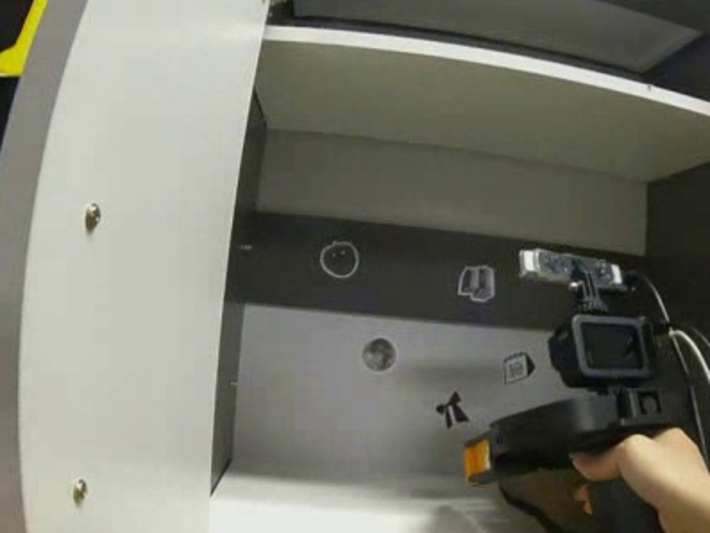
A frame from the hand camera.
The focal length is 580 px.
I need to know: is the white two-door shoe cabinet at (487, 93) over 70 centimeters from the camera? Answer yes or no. no
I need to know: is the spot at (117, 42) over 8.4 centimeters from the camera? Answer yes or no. yes
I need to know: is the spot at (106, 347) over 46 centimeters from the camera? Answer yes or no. no
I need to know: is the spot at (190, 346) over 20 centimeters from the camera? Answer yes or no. yes
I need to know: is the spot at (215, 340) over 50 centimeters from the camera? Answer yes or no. no
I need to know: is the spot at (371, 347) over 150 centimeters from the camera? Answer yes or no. no
